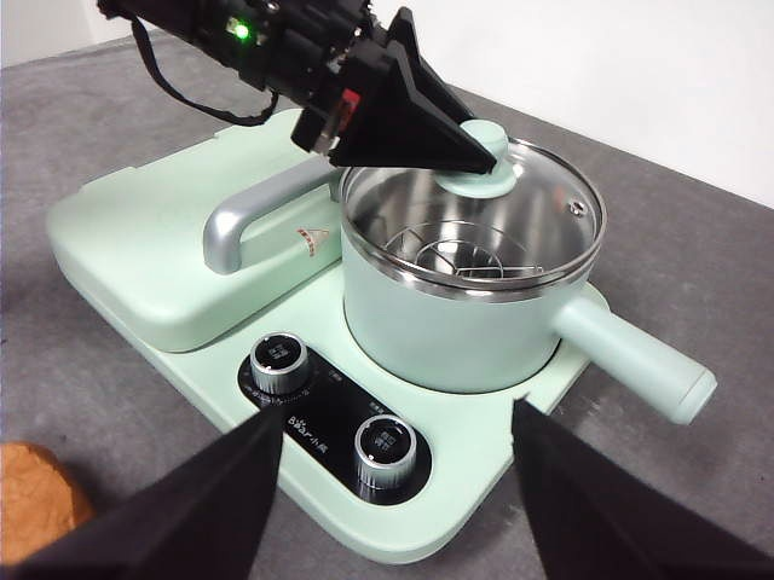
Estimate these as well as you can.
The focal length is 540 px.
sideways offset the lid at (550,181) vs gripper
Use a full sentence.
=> To be in line with the lid at (550,181), the fingertips should slide 0.097 metres right.
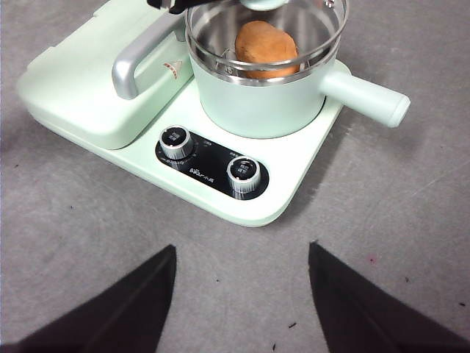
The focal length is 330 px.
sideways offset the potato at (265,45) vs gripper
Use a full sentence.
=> To be in line with the potato at (265,45), the fingertips should slide 0.024 metres right.
